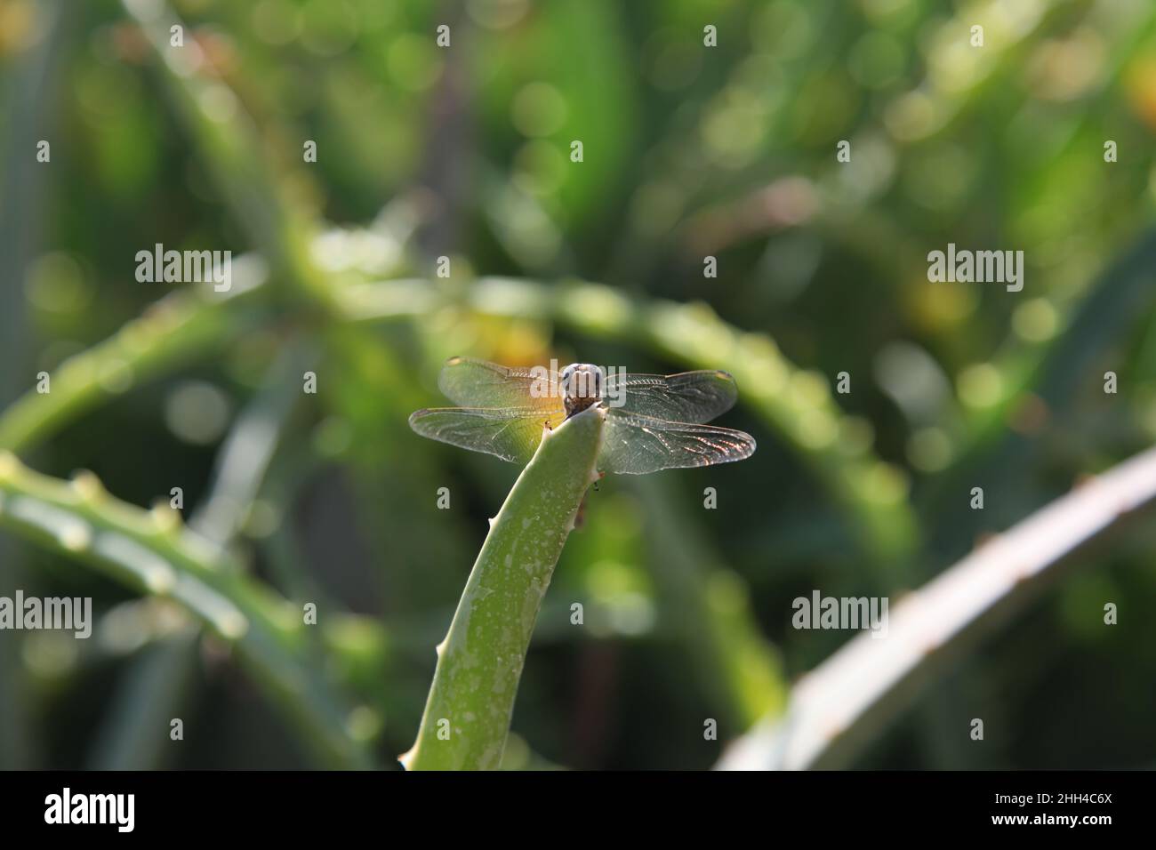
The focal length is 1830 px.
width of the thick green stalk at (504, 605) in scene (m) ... 0.014
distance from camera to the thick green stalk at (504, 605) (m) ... 0.339
